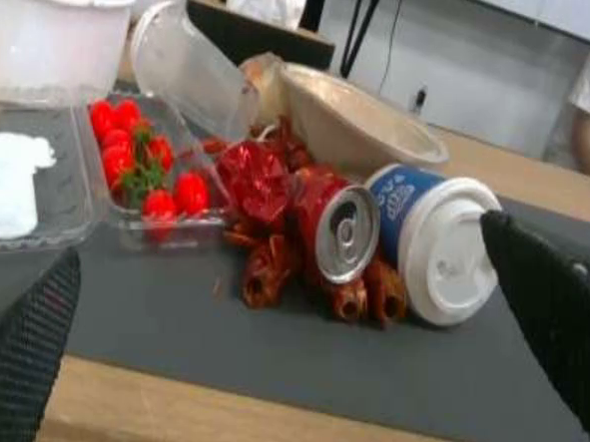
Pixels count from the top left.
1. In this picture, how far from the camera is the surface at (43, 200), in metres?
0.309 metres
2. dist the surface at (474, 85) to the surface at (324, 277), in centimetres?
303.2 centimetres
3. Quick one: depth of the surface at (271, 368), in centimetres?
27.5 centimetres
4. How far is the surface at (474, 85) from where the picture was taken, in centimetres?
307.0 centimetres
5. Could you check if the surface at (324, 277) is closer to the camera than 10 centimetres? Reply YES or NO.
NO
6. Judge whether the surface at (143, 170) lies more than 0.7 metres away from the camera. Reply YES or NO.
NO
